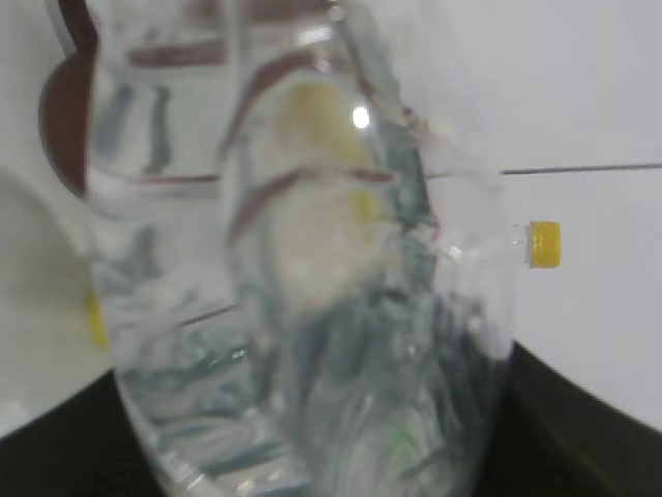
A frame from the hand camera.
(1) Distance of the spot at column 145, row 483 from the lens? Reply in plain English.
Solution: The z-distance from the camera to the spot at column 145, row 483 is 3.1 inches.
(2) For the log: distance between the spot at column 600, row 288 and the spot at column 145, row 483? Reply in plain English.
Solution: The vector from the spot at column 600, row 288 to the spot at column 145, row 483 has a length of 16.3 inches.
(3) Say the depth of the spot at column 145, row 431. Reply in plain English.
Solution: The range from the camera to the spot at column 145, row 431 is 3.1 inches.
